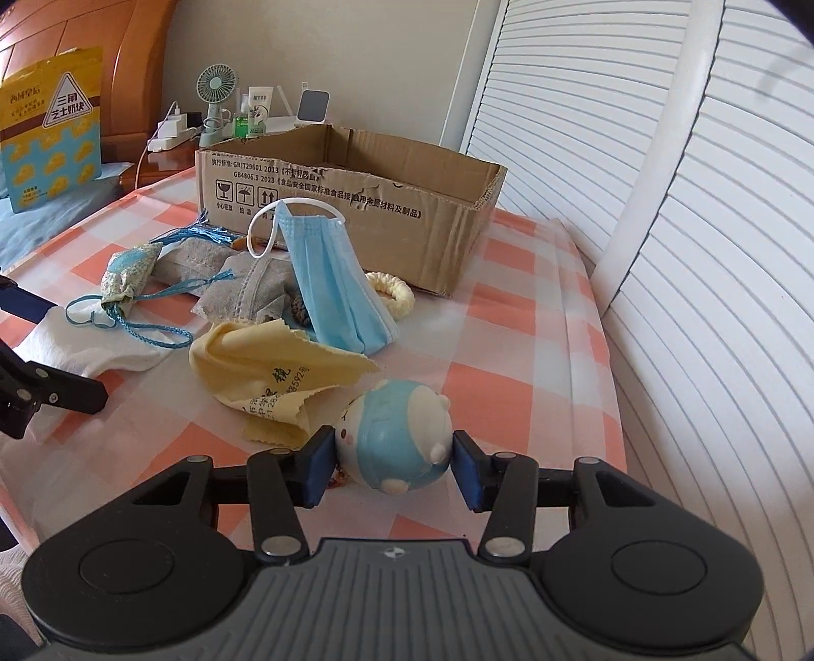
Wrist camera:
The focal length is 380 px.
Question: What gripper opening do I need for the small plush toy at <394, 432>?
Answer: Roughly 39 mm.

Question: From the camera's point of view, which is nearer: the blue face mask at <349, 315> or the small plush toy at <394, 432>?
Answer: The small plush toy.

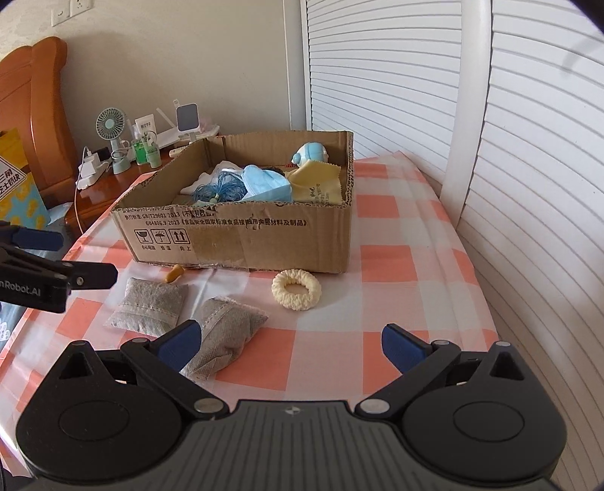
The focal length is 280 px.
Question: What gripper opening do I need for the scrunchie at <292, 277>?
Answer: Roughly 46 mm.

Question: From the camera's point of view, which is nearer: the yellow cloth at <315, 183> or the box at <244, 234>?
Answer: The box.

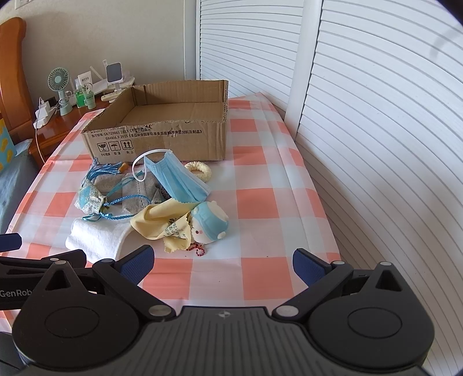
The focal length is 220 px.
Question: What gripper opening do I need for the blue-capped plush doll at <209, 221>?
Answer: Roughly 42 mm.

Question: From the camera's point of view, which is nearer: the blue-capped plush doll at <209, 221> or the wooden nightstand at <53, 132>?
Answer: The blue-capped plush doll.

